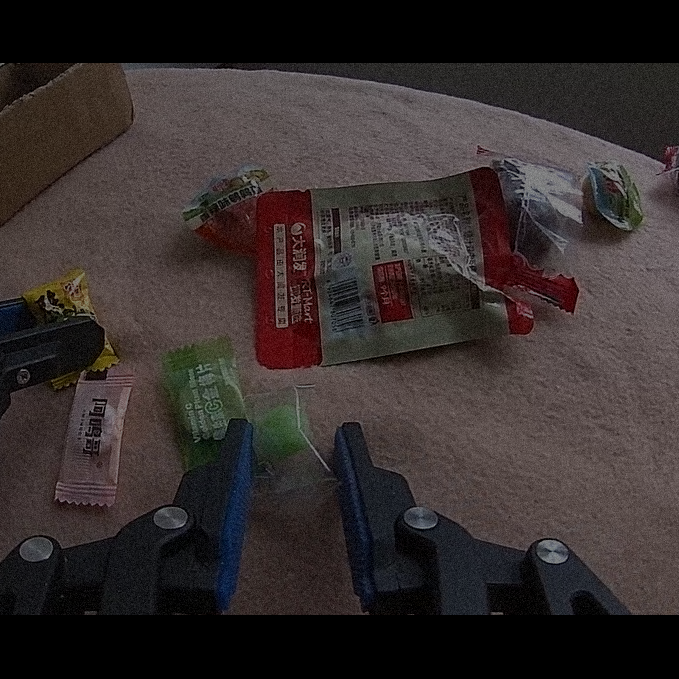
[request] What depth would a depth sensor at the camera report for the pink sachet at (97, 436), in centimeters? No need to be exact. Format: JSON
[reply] {"result_cm": 12}
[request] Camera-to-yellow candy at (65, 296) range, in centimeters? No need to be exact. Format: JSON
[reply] {"result_cm": 14}
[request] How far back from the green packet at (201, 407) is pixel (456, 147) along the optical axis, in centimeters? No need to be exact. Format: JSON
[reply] {"result_cm": 9}
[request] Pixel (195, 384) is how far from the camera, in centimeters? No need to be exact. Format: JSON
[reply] {"result_cm": 14}
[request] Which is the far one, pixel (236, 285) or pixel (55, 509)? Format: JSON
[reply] {"result": "pixel (236, 285)"}
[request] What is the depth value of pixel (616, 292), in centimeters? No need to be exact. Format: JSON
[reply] {"result_cm": 17}
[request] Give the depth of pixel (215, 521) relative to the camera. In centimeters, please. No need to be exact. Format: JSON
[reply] {"result_cm": 8}
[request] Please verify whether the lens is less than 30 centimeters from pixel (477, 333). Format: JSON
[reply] {"result": true}
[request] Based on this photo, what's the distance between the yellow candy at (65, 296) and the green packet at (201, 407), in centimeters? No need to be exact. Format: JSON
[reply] {"result_cm": 7}
